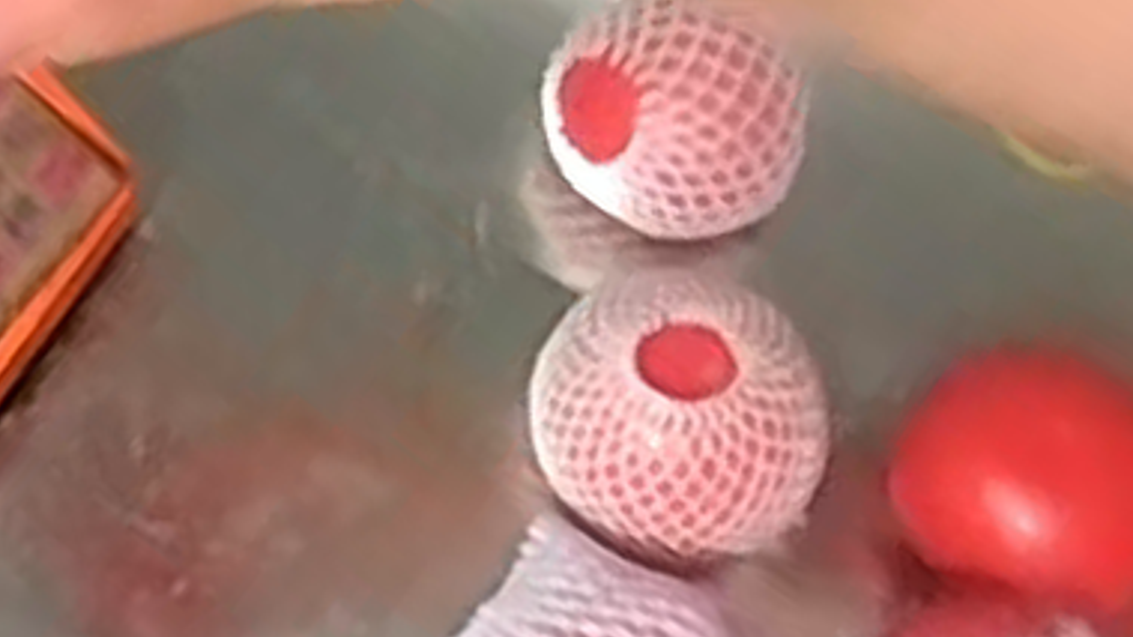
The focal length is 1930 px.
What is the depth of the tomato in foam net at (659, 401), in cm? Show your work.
Edges: (525, 418), (829, 418)
Physical size ~ 7.9 cm
Size in pixels = 829 - 525 = 304 px
Distance from the camera = focal length * physical size / size in pixels = 1930 * 7.9 / 304 = 50.2 cm
